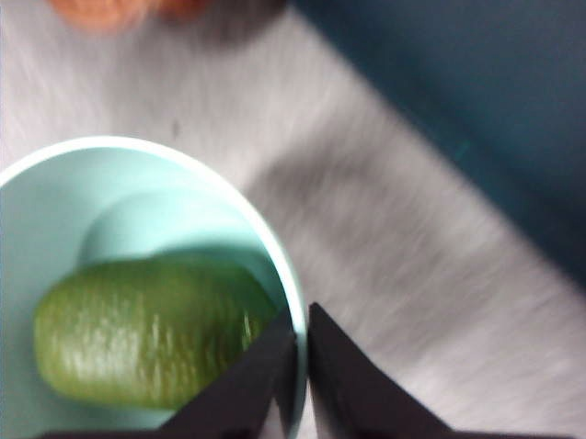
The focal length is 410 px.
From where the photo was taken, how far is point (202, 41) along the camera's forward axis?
8.73 inches

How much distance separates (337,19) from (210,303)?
0.478ft

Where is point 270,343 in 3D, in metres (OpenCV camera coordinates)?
(-0.005, 0.029, 0.096)

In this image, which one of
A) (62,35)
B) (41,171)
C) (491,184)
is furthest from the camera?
(62,35)

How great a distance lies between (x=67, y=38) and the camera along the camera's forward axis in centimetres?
24.6

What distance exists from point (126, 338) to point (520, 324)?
0.157 meters

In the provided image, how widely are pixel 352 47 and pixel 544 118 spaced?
0.089 m

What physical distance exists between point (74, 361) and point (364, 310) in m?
0.121

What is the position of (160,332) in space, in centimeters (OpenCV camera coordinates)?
(-4.1, 3.5, 12.9)

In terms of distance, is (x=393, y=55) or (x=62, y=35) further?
(x=62, y=35)

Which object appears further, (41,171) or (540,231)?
(540,231)

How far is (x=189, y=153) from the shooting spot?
224mm

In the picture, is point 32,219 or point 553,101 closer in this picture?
point 32,219

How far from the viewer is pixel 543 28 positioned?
173mm

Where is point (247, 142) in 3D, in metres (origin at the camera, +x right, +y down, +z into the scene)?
(-0.024, -0.040, 0.214)

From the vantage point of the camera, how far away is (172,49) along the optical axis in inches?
8.93

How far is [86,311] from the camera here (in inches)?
5.29

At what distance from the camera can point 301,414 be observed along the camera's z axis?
100 millimetres

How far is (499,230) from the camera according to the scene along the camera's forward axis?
0.181m

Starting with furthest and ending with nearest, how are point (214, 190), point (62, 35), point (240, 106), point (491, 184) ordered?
point (62, 35)
point (240, 106)
point (491, 184)
point (214, 190)

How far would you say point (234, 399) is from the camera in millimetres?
75

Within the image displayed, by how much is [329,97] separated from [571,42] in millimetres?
104

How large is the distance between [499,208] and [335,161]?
0.249 feet
